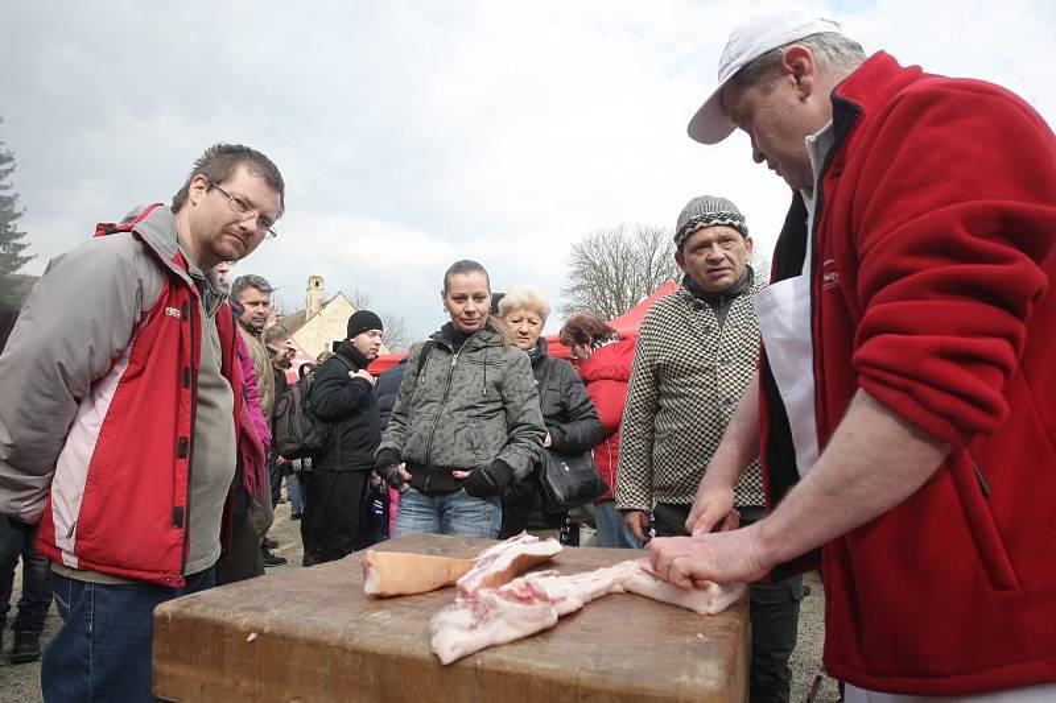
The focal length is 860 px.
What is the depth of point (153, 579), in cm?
155.2
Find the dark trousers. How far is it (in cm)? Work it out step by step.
Pixel: (762, 613)
Edge pixels: (685, 505), (788, 698)
Span in the image = √((788 − 685)² + (698 − 505)²) = 219 px
Real span ≈ 49.7 cm
Depth = focal length × real span ÷ span in the image = 860 × 49.7 ÷ 219 = 195.2 cm
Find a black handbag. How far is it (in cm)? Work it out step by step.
Pixel: (568, 475)
Edge pixels: (548, 360), (576, 507)
Span in the image = √((576 − 548)² + (507 − 360)²) = 150 px
Real span ≈ 50.5 cm
Depth = focal length × real span ÷ span in the image = 860 × 50.5 ÷ 150 = 289.5 cm
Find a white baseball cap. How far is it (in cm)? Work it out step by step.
Pixel: (749, 52)
Edge pixels: (689, 135), (800, 8)
Span in the image = √((800 − 689)² + (135 − 8)²) = 169 px
Real span ≈ 24.1 cm
Depth = focal length × real span ÷ span in the image = 860 × 24.1 ÷ 169 = 122.6 cm
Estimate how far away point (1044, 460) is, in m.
0.993
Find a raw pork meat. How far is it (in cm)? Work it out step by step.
Pixel: (491, 619)
Edge pixels: (432, 640), (549, 599)
Span in the image = √((549 − 432)² + (640 − 599)²) = 124 px
Real span ≈ 16.0 cm
Depth = focal length × real span ÷ span in the image = 860 × 16.0 ÷ 124 = 111.0 cm
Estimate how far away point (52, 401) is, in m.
1.501
